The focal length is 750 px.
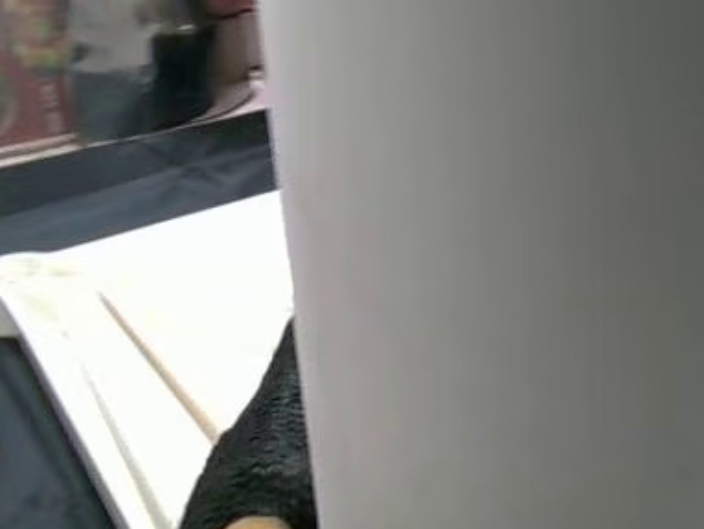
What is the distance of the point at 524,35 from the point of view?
0.146ft

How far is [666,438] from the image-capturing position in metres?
0.053

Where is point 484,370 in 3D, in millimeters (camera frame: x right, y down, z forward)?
(10, 8, 55)

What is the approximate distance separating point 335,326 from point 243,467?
0.017m

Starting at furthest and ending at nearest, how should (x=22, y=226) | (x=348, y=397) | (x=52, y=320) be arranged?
(x=22, y=226) → (x=52, y=320) → (x=348, y=397)

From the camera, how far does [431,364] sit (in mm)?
57

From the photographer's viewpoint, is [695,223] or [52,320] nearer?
[695,223]

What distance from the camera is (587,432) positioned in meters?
0.054

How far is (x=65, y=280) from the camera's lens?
44.1 centimetres

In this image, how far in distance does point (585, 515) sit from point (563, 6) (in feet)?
0.127

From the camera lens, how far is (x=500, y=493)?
0.059m

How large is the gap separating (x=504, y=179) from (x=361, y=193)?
0.038 ft

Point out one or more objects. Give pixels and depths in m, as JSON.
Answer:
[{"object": "white post", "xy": [590, 245], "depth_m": 0.048}]

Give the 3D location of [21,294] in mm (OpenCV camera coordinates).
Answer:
(-175, 17, 422)

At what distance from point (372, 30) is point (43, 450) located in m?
0.339

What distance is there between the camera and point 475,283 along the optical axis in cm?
5.2

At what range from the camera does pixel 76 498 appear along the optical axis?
0.316m

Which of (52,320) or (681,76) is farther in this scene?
(52,320)
